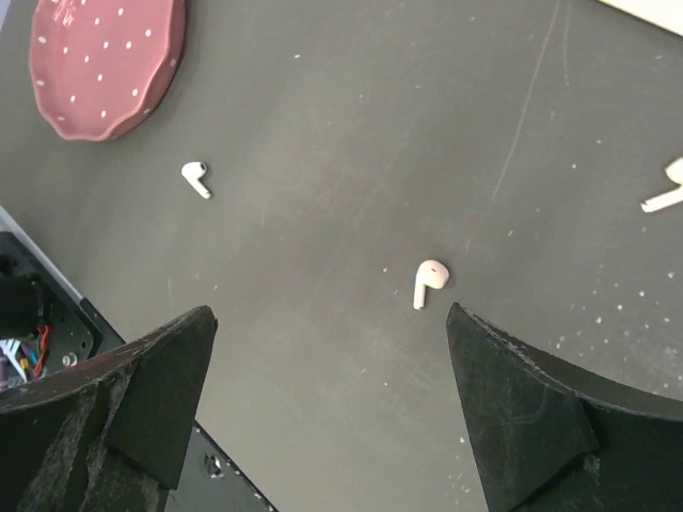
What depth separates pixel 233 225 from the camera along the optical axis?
325mm

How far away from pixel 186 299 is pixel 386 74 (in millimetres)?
233

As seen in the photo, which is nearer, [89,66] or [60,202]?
[89,66]

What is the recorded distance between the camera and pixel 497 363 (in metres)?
0.104

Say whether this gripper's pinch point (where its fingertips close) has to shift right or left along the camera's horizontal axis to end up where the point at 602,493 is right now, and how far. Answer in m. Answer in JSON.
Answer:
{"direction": "right", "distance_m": 0.046}

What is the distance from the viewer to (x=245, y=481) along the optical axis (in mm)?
312

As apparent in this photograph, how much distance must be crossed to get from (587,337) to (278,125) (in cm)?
24.3

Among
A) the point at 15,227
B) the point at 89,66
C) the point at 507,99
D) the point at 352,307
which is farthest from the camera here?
the point at 15,227

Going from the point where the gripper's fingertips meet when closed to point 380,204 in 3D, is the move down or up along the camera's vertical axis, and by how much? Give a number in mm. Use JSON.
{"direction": "up", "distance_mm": 56}

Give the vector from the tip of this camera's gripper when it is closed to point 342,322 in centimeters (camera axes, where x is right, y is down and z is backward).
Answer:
(0.4, 2.2, -13.4)

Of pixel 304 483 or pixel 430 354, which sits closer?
pixel 430 354

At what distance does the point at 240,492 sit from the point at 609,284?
28.7cm

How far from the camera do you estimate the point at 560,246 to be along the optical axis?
0.226m

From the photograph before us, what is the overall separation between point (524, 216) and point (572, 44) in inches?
3.77

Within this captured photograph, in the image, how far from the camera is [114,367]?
3.48 inches

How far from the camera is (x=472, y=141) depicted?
24.7cm

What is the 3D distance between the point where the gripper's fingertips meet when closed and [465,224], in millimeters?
132

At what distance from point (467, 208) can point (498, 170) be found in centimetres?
2.8

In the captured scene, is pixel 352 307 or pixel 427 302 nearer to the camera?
pixel 427 302

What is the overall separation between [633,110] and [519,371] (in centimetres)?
19.2

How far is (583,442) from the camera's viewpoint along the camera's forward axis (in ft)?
0.225

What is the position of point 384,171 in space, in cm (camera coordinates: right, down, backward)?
(2.8, -5.7, -27.1)

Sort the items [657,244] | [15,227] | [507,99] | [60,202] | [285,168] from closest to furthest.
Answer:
[657,244]
[507,99]
[285,168]
[60,202]
[15,227]

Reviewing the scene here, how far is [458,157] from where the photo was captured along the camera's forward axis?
0.251 meters

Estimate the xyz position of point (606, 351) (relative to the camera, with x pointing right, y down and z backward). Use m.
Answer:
(0.138, 0.048, -0.216)

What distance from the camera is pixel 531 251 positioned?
232mm

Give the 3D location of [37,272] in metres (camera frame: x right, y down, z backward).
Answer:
(-0.311, 0.013, -0.424)
